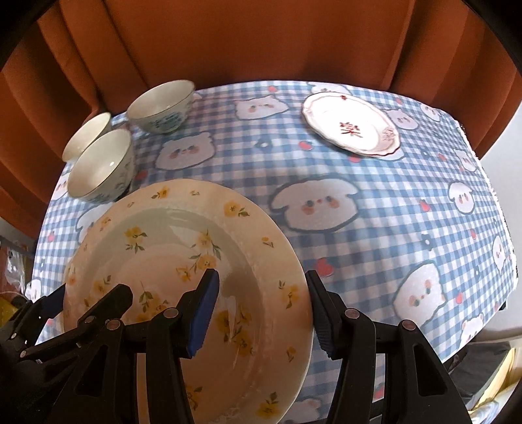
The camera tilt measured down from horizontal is 62°.
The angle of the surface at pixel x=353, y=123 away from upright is 86°.
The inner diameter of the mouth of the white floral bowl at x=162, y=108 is 113 mm.
